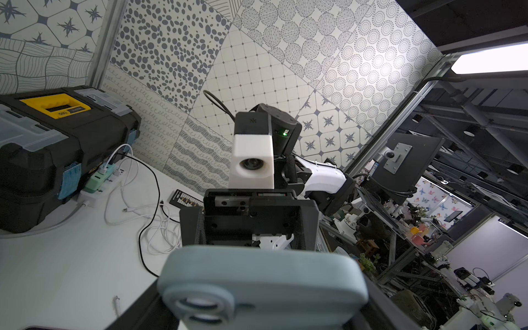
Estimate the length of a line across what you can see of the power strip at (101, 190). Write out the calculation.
Physical span: about 14.0 cm
Edges: (82, 202), (124, 178)
Apparent span = sqrt((124 - 82)^2 + (202 - 178)^2) = 48 px
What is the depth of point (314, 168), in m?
0.423
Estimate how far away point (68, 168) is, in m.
0.393
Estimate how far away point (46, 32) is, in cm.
48.5
